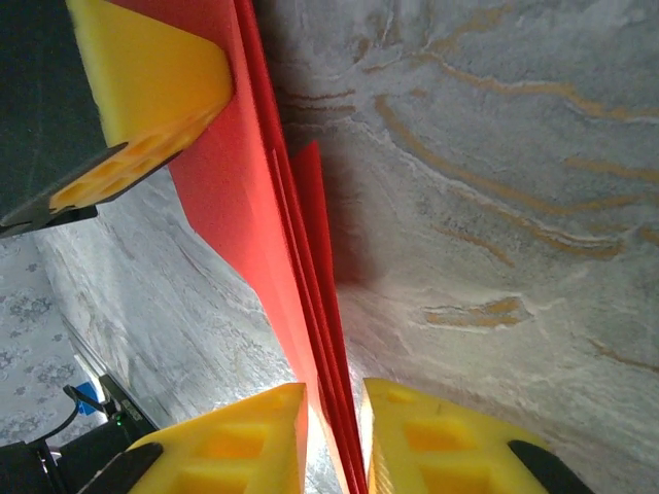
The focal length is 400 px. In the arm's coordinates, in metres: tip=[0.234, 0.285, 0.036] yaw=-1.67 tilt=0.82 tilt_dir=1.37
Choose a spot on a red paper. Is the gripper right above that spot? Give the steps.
Red paper: at (252, 205)
Going straight down, the gripper lands at: (349, 389)
Gap right in the picture ~ -0.055 m
Gap up in the picture ~ 0.033 m
Picture right, in the arm's axes = (cos(yaw), sin(yaw)) = (cos(-1.67), sin(-1.67)) = (-0.099, -0.995)
Picture up, in the arm's axes = (-sin(yaw), cos(yaw)) = (0.995, -0.099)
Move = gap right * picture right + gap up * picture up = -0.055 * (-0.099, -0.995) + 0.033 * (0.995, -0.099) = (0.038, 0.051) m
Goal = tip + move = (0.234, 0.285) + (0.038, 0.051) = (0.272, 0.336) m
Distance to move = sqrt(0.038**2 + 0.051**2) = 0.064 m
Lined up (within 0.02 m)? 0.064 >= 0.02, so no
